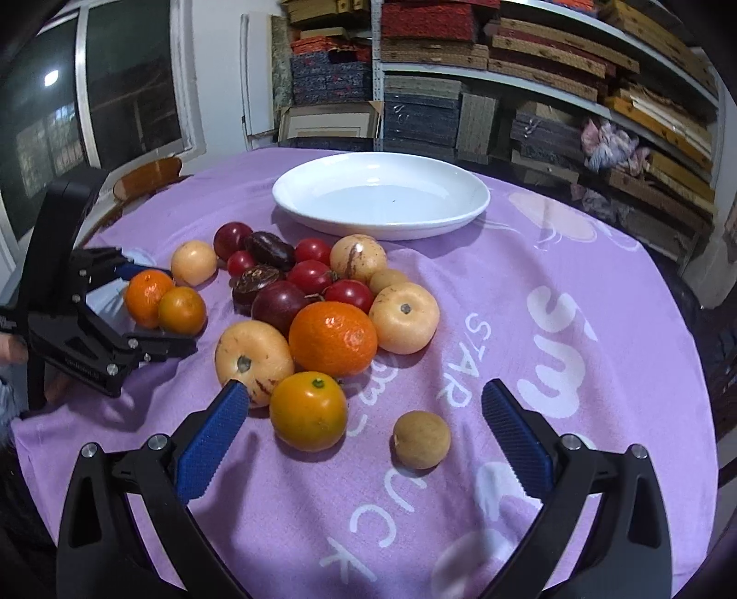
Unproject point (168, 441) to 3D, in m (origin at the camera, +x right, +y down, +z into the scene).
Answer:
(-0.058, 0.041, 0.062)

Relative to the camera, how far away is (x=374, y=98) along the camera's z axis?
1208 millimetres

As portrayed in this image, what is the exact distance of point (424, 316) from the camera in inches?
6.66

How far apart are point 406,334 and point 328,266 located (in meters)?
0.08

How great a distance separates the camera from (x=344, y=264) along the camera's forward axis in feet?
0.68

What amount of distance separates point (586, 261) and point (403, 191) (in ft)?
0.85

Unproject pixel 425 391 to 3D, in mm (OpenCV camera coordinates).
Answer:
(35, 51, 159)

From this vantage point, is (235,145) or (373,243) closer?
(373,243)

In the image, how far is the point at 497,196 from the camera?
0.38 m

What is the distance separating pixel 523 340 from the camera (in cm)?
18.5

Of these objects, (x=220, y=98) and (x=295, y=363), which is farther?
(x=220, y=98)

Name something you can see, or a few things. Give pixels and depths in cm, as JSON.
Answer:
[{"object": "small brown longan", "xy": [422, 439], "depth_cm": 12.0}, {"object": "orange-yellow fruit", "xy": [307, 411], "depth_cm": 11.9}]

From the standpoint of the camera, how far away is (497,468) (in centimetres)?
11.7

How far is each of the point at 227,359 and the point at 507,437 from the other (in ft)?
0.46

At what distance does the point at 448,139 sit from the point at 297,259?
1348 millimetres

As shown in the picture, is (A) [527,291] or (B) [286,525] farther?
(A) [527,291]

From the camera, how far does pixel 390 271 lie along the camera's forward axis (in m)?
0.21

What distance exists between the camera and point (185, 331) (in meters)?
0.17
